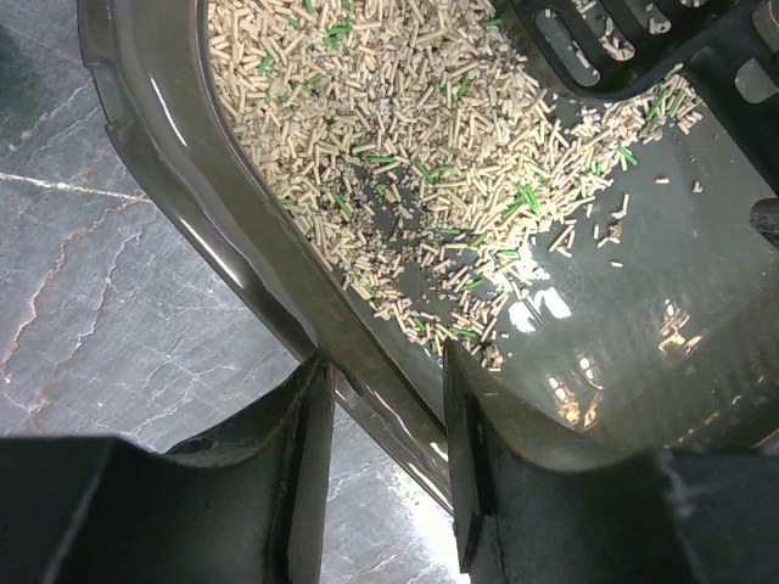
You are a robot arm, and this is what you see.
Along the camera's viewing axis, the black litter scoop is 15.9 cm out.
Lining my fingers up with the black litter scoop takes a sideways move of 11.3 cm right.
